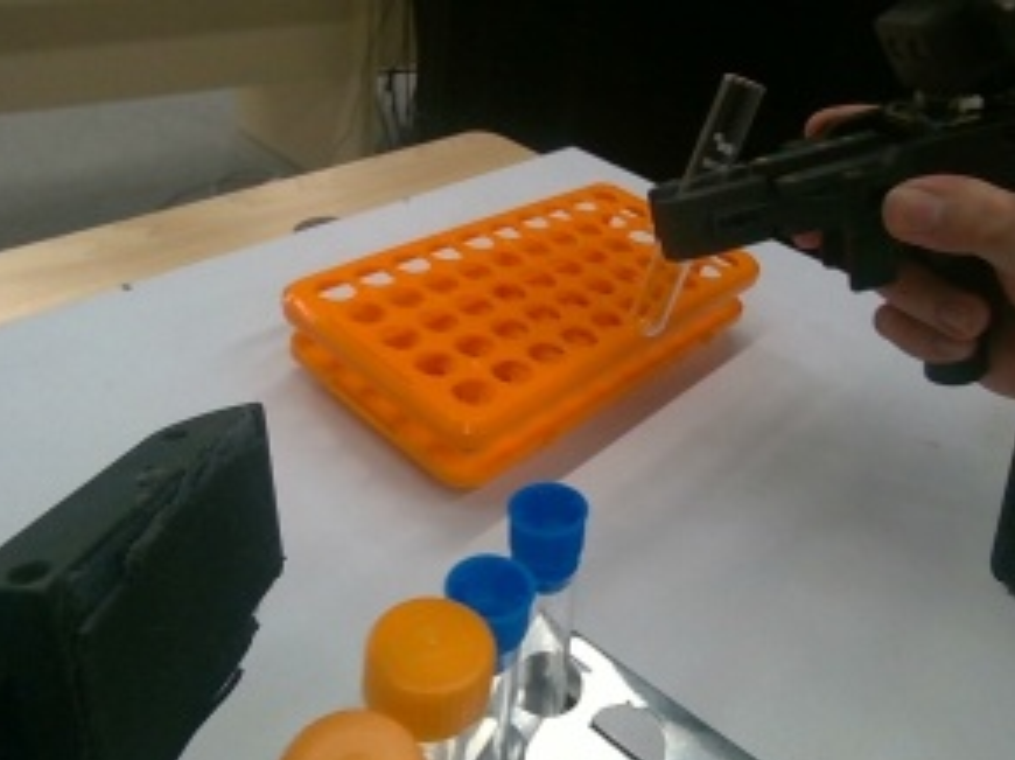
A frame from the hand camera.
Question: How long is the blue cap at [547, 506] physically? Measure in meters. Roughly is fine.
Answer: Roughly 0.02 m

